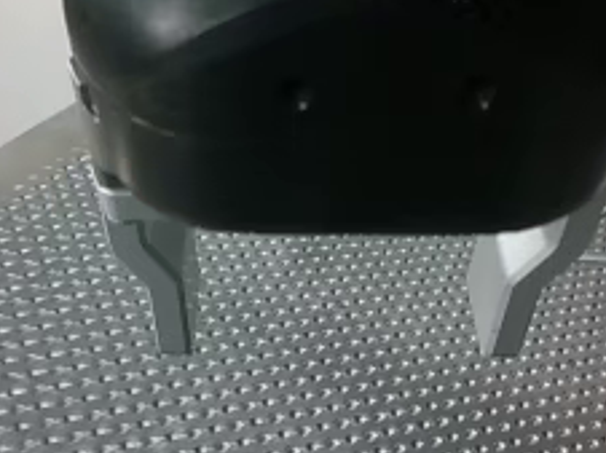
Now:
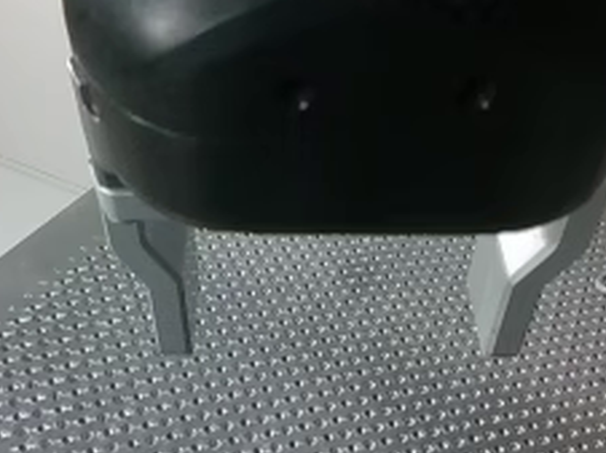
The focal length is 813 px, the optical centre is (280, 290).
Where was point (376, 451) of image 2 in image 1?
[311, 438]
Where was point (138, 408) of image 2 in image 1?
[33, 389]
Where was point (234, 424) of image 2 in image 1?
[145, 406]
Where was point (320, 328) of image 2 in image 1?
[255, 300]
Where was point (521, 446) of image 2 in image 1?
[478, 433]
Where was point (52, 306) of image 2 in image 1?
out of view
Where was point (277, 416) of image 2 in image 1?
[197, 397]
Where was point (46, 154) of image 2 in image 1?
out of view
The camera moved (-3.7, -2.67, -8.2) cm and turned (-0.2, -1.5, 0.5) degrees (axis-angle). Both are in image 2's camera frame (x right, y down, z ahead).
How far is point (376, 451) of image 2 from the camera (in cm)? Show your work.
In image 1: (311, 438)
Lens distortion: small
Corrected for the turn = (311, 438) rotated by (0.2, 1.5, -0.5) degrees = (334, 435)
Parallax in x = 334 - 376 = -42 px
Pixels from centre = 334 - 280 = 54 px
Depth = (focal length * move right - pixels from centre * move ahead) / parallax = (813 * (-3.7) - 54 * (-8.2)) / (-42) = (-3008.1 - (-442.8)) / (-42) = -2565.3 / (-42) = 61.1 cm
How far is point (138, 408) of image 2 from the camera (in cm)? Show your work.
In image 1: (33, 389)
Lens distortion: small
Corrected for the turn = (33, 389) rotated by (0.2, 1.5, -0.5) degrees = (57, 387)
Parallax in x = 57 - 138 = -81 px
Pixels from centre = 57 - 280 = -223 px
Depth = (focal length * move right - pixels from centre * move ahead) / parallax = (813 * (-3.7) - (-223) * (-8.2)) / (-81) = (-3008.1 - 1828.6) / (-81) = -4836.7 / (-81) = 59.7 cm
